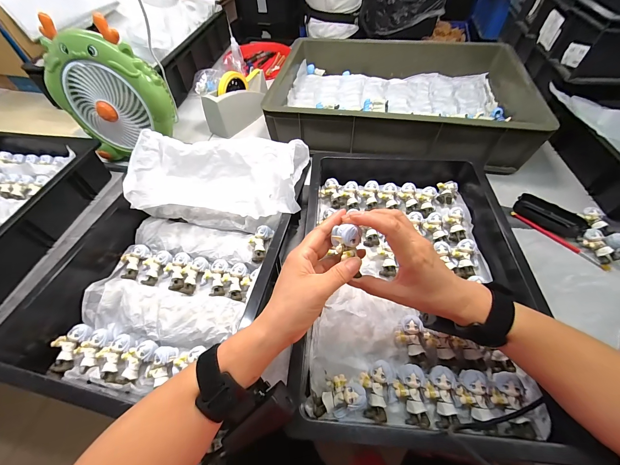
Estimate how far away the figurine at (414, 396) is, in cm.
31.5
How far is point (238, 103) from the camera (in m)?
0.681
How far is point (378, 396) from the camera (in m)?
0.305
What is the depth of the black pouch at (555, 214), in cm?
50.4
